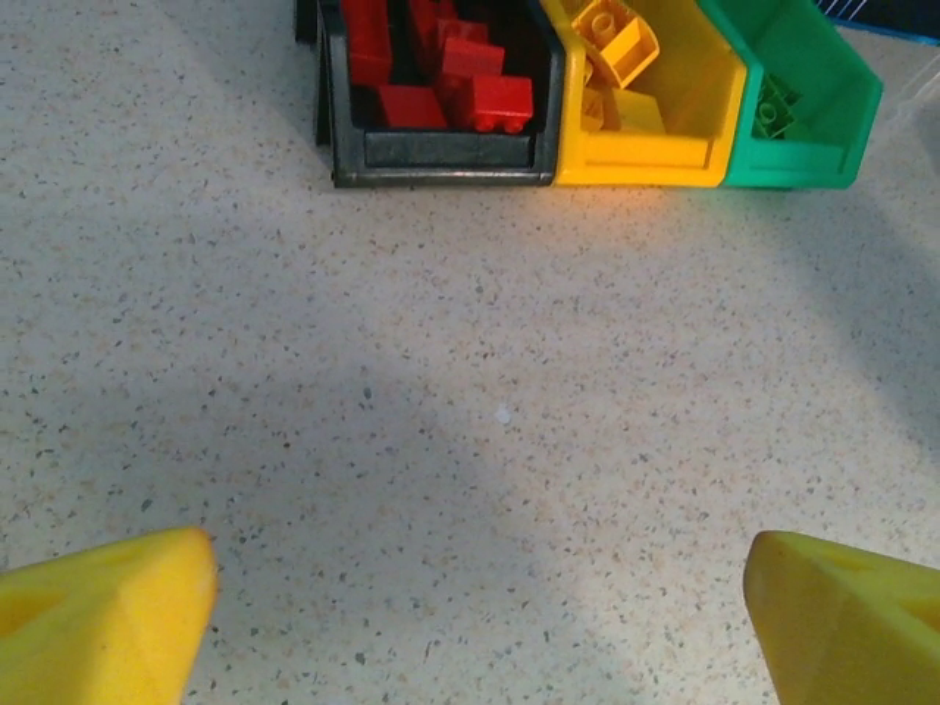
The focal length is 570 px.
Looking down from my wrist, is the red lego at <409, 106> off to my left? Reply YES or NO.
YES

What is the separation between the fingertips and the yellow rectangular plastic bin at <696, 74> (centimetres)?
36.2

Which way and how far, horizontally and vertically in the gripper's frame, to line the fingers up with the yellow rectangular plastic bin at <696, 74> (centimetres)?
13.4 right, then 6.6 up

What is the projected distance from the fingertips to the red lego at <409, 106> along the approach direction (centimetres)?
26.2

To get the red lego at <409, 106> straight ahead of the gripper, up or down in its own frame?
up

